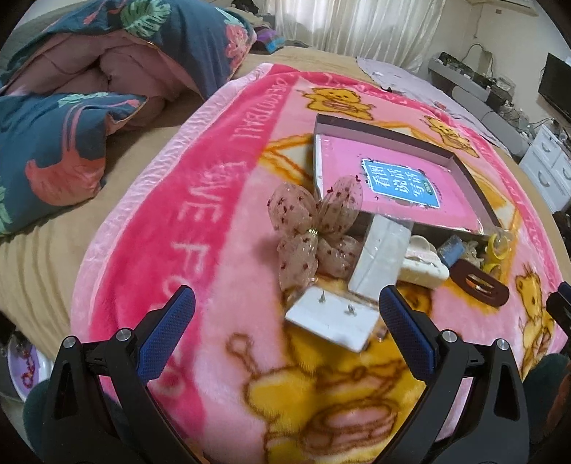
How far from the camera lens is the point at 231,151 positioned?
1.041ft

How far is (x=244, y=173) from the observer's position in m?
0.286

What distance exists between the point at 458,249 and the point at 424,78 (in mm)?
3218

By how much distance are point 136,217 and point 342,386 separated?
26.3cm

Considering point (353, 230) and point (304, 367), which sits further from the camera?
point (353, 230)

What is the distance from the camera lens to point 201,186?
0.265 metres

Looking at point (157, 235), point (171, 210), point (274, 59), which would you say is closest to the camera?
point (157, 235)

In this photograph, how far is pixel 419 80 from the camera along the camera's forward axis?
1155mm

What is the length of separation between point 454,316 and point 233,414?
0.748 ft

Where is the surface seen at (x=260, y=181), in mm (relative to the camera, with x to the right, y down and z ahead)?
(-32, -63, 278)

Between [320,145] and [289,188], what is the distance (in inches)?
7.76

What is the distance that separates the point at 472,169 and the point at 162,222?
65.1 centimetres

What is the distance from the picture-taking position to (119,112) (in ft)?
0.815

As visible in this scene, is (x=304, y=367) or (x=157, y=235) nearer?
(x=304, y=367)

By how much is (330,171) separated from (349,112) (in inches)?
10.12

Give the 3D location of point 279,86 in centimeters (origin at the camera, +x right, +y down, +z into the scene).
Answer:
(-1.6, -39.6, 51.8)

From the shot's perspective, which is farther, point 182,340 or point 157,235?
point 157,235

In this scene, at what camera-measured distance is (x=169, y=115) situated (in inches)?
16.46

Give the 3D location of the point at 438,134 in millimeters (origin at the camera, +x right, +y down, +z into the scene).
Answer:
(438, -276, 487)

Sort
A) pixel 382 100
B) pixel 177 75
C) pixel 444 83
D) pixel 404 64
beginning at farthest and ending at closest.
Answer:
pixel 404 64 > pixel 444 83 > pixel 382 100 > pixel 177 75

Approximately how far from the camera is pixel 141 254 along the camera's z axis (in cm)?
19.2

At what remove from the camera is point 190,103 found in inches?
17.88

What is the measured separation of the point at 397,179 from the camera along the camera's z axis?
0.302 meters
